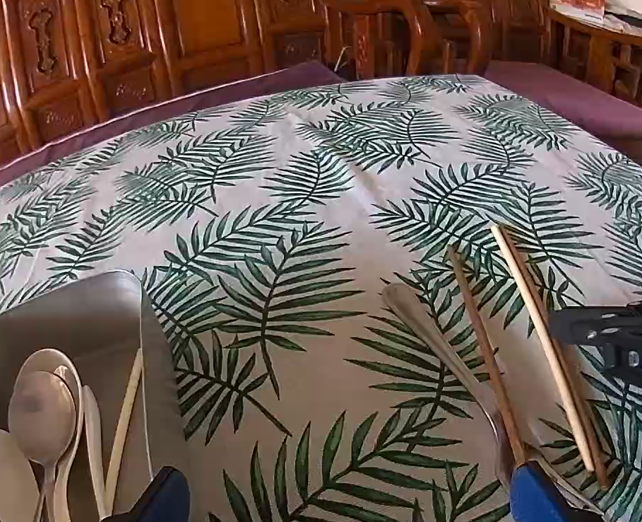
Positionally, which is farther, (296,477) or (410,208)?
(410,208)

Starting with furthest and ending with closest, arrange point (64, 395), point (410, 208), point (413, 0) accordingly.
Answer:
point (413, 0) → point (410, 208) → point (64, 395)

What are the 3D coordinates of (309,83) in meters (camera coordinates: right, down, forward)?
(-0.033, -0.440, 1.007)

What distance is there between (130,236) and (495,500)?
32.3 centimetres

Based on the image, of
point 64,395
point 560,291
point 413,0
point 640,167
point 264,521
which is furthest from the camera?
point 413,0

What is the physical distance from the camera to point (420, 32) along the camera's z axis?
67.8 centimetres

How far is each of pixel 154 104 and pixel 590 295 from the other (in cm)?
112.4

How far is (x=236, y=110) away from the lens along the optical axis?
0.556 metres

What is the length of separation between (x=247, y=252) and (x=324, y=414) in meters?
0.139

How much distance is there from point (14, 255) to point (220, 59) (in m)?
0.930

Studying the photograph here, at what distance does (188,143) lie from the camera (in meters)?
0.485

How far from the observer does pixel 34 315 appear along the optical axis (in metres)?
0.206

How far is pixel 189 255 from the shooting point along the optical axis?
30.6 cm

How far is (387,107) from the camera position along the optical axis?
20.87 inches

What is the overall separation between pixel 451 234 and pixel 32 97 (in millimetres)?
1218

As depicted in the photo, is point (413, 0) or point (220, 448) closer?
point (220, 448)

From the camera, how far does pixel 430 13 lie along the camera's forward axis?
0.725 m

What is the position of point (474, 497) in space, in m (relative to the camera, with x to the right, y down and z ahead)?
(0.065, 0.098, 0.156)

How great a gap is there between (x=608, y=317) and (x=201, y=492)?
0.204 m

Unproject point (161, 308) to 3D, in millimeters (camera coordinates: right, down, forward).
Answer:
(-102, 27, 263)

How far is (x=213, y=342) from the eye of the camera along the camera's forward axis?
0.238m

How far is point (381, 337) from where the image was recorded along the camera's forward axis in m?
0.232

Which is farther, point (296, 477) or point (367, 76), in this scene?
point (367, 76)
